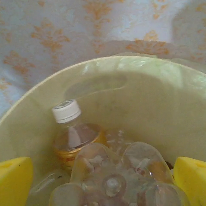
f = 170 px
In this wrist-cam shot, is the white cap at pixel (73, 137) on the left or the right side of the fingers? left
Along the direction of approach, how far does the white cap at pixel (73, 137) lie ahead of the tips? 8 centimetres
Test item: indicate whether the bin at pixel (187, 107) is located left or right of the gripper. right
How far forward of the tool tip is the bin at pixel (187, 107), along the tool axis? 11 centimetres
